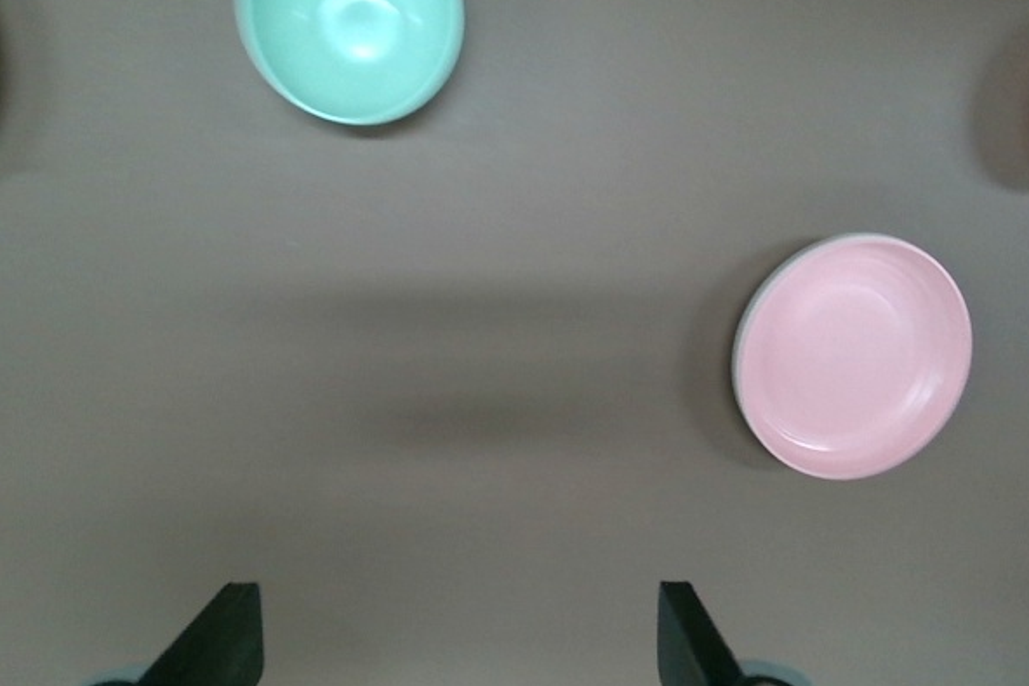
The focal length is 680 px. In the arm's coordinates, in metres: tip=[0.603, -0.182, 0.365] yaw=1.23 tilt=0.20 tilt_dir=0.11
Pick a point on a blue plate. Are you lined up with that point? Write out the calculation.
Blue plate: pixel (350, 6)
Spot straight below the gripper: (447, 296)
Offset right in the image ~ -0.057 m
Offset up in the image ~ 0.207 m
Image right, in the arm's axes = (cos(yaw), sin(yaw)) = (cos(1.23), sin(1.23)) = (0.334, 0.942)
Image up, in the arm's axes = (-sin(yaw), cos(yaw)) = (-0.942, 0.334)
Move = offset right * image right + offset up * image up = -0.057 * (0.334, 0.942) + 0.207 * (-0.942, 0.334) = (-0.214, 0.015) m
Goal = tip + move = (0.603, -0.182) + (-0.214, 0.015) = (0.389, -0.167) m
Distance to move = sqrt((-0.214)**2 + 0.015**2) = 0.215 m
Lined up (within 0.02 m)? 0.215 >= 0.02, so no
